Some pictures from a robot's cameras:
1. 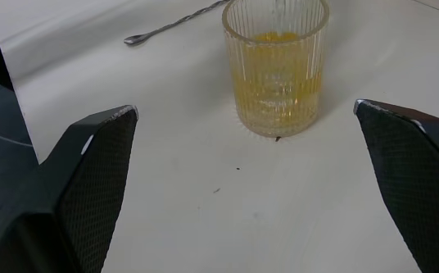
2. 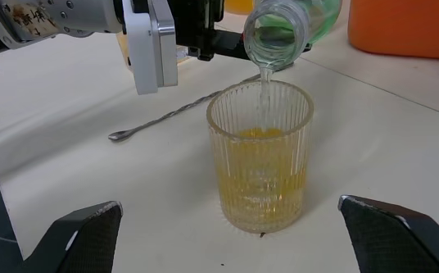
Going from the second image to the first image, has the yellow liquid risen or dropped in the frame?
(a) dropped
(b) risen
(b)
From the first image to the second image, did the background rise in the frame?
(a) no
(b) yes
(a)
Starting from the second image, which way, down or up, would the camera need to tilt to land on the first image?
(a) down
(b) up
(a)
